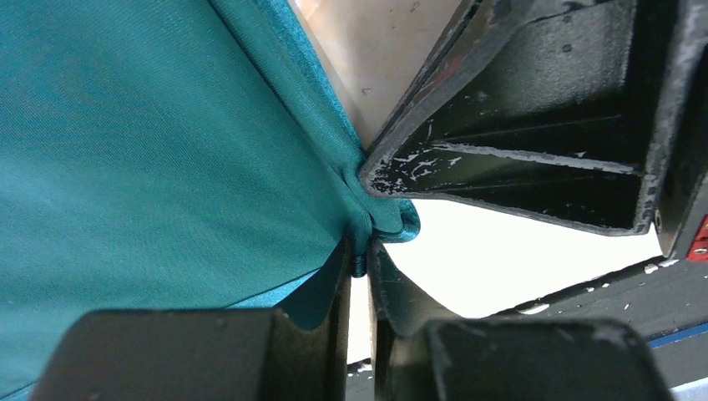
From where the picture was taken, the point at (264,215) is about 0.139m away.
The camera's distance to the point at (134,109) comes out to 0.115m.
Of the point at (586,204) and the point at (325,213), the one nearer the lens is the point at (586,204).
The point at (320,57) lies at roughly 0.113m from the camera.
Measured from the camera, the closer of the point at (277,199) and the point at (162,48) is the point at (162,48).
